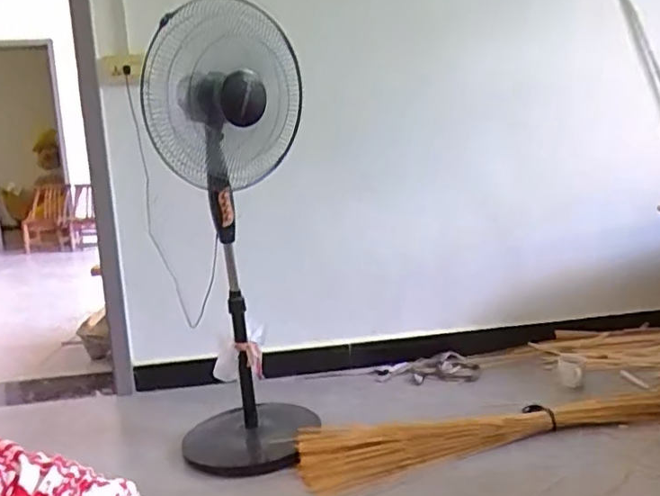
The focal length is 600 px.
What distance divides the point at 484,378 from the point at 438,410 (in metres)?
0.184

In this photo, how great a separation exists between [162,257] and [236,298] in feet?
1.601

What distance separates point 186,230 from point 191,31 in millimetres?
657

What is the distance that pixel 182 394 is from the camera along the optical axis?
1.938 m

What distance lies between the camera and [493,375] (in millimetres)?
1958

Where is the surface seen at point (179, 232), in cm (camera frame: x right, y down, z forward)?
(-47.4, -4.8, 188.4)

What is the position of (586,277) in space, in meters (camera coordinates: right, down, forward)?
(0.879, 0.102, 2.040)

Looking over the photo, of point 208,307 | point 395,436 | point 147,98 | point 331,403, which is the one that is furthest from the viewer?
point 331,403

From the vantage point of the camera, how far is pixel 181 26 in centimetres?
138.2

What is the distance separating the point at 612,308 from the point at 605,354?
0.176 meters

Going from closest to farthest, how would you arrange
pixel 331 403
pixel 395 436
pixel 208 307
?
1. pixel 395 436
2. pixel 208 307
3. pixel 331 403

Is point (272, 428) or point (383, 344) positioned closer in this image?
point (272, 428)

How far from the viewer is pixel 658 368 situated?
1.970 metres

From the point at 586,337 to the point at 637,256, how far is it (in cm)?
41.8

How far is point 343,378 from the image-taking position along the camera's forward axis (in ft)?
6.888

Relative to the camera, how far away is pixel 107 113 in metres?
2.047

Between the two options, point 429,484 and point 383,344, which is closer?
point 429,484

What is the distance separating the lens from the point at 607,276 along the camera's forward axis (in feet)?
6.631

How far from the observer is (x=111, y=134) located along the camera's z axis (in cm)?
204.7

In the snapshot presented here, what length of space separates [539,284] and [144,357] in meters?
1.391

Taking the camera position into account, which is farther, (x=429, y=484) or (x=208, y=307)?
(x=208, y=307)

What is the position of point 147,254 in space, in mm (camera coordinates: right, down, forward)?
(-610, 21, 2006)

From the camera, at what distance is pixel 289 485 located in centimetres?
141.2
